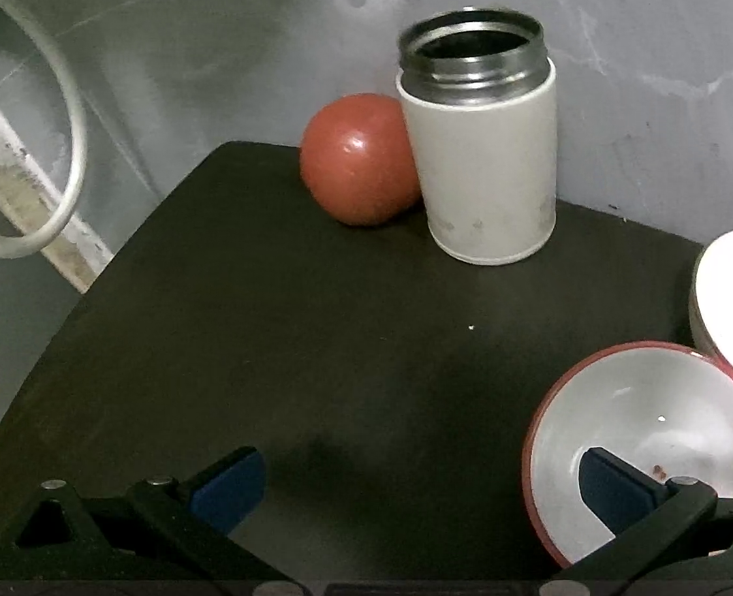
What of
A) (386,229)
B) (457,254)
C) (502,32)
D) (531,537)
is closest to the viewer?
(531,537)

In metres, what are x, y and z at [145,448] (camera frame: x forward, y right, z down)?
(0.223, -0.115, 0.074)

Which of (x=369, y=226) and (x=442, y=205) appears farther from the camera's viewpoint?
(x=369, y=226)

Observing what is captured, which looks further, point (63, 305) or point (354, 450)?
point (63, 305)

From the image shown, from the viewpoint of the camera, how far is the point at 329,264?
262mm

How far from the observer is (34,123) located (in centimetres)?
42.5

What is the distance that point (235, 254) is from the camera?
288 mm

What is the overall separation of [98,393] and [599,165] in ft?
0.995

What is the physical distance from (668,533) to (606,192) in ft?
0.666

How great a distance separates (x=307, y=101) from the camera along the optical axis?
0.303 meters

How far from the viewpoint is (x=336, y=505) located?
0.183m

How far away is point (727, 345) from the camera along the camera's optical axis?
0.140 m

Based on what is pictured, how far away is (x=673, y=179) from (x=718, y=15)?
0.297ft

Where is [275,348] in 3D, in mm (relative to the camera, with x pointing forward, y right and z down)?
(238, -45, 25)

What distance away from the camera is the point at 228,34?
285 mm

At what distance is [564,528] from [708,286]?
0.357 ft

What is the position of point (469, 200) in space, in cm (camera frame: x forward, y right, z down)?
(20.5, 4.4, -4.2)

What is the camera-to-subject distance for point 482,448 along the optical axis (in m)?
0.182

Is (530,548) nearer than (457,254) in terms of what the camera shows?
Yes

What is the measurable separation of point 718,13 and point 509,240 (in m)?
0.142

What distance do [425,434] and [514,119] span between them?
130 millimetres

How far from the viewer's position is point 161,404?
0.778 ft

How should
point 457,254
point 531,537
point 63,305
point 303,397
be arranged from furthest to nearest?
point 63,305 > point 457,254 > point 303,397 > point 531,537
